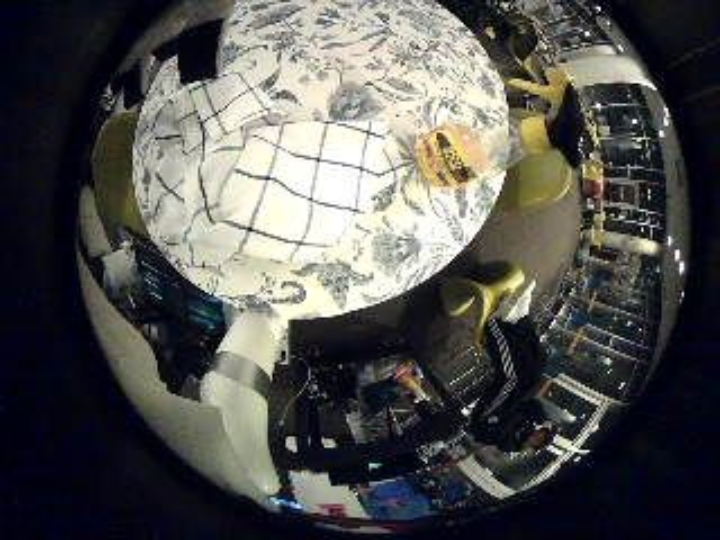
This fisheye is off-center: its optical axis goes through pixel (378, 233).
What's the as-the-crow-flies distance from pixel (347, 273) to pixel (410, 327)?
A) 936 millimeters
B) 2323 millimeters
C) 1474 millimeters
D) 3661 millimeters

C)

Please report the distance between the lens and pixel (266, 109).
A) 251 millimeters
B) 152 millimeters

B)

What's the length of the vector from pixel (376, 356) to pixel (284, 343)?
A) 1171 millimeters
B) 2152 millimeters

A)

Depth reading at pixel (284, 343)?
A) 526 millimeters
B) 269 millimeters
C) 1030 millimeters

B)

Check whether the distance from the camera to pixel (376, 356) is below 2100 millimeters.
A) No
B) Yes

B)

